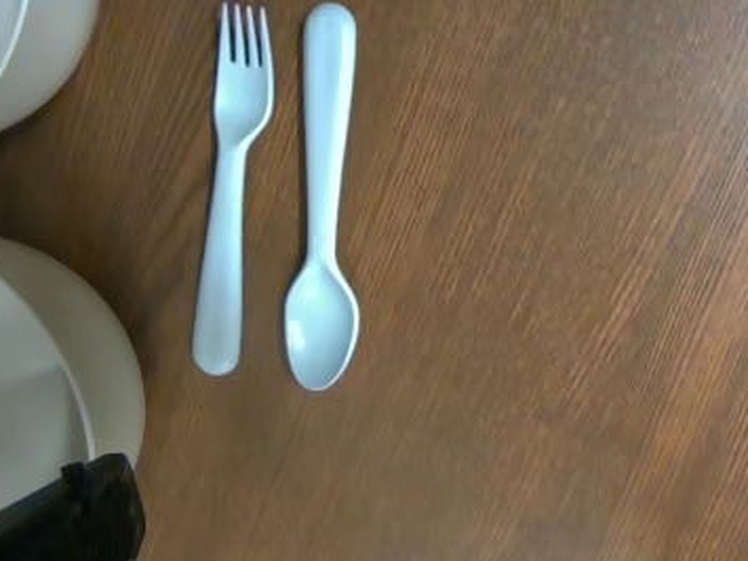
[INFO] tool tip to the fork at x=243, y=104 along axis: 22 centimeters.
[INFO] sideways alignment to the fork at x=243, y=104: 10 centimeters left.
